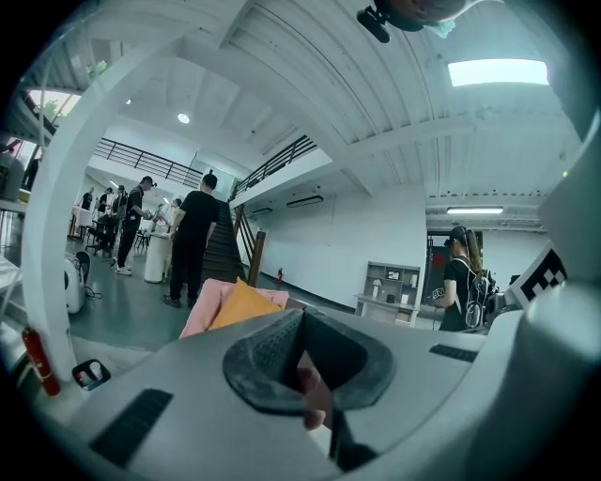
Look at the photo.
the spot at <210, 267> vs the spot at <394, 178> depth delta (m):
0.4
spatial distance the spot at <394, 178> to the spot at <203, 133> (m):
7.3
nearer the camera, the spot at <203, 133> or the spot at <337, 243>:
spot at <337, 243>
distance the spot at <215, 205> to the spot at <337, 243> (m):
2.5
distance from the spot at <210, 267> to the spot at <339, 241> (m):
2.8
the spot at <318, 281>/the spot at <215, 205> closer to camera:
spot at <215, 205>
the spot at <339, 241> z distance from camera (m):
3.1
